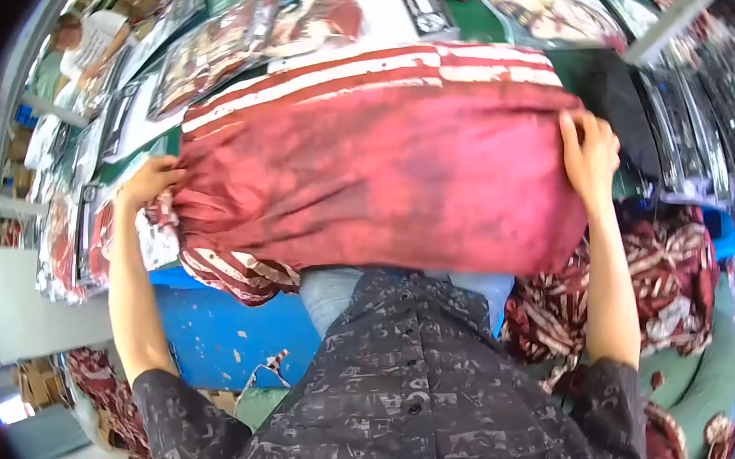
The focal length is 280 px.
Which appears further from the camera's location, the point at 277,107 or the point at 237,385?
the point at 237,385

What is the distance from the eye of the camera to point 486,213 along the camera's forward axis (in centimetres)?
33.9

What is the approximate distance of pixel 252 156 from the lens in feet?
1.22

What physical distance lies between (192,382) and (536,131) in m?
2.01

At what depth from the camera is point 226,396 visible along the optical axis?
109.0 centimetres

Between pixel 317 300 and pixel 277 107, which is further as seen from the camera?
pixel 317 300

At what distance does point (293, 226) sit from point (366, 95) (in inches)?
7.90

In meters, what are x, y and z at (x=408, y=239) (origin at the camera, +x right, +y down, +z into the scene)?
(0.053, 0.013, 0.360)

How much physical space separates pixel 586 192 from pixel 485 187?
0.458 feet

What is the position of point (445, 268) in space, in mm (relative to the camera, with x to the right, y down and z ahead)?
(112, 56, 386)

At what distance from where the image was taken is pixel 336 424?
0.20 meters

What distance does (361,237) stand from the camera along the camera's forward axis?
37.1 centimetres

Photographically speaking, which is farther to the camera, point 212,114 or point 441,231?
point 212,114

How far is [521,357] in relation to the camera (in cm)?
104.6

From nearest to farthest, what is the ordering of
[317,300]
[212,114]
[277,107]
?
[277,107], [212,114], [317,300]

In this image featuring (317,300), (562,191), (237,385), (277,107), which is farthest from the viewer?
(237,385)

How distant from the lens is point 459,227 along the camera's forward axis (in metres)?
0.35

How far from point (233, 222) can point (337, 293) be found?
27.5 centimetres

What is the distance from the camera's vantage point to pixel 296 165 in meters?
0.35

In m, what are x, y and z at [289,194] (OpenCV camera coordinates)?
(-0.099, -0.045, 0.342)

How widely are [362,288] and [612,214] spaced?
18.79 inches

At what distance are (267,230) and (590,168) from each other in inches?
17.26

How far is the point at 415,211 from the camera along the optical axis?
0.34 m
